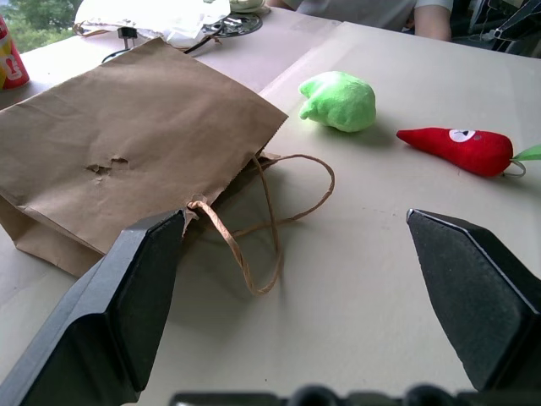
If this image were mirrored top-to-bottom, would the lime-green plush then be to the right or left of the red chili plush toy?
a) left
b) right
a
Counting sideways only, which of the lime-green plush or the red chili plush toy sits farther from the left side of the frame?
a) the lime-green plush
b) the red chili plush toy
b
